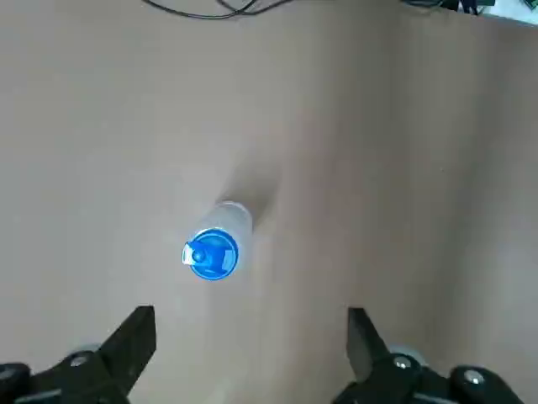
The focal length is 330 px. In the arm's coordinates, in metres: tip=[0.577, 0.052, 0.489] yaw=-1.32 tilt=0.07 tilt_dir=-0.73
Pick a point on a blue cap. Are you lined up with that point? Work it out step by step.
Blue cap: at (212, 252)
Going straight down, the gripper lands at: (255, 210)
Gap right in the picture ≈ -0.054 m
Gap up in the picture ≈ -0.030 m
Picture right, in the arm's axes = (cos(yaw), sin(yaw)) = (cos(-1.32), sin(-1.32)) = (0.248, -0.969)
Picture up, in the arm's axes = (-sin(yaw), cos(yaw)) = (0.969, 0.248)
Move = gap right · picture right + gap up · picture up = -0.054 · (0.248, -0.969) + (-0.030) · (0.969, 0.248) = (-0.042, 0.045) m
Goal = tip + move = (0.577, 0.052) + (-0.042, 0.045) = (0.535, 0.097) m
Length of the move = √((-0.042)² + 0.045²) = 0.062 m
Lined up (within 0.02 m)? 0.062 ≥ 0.02, so no
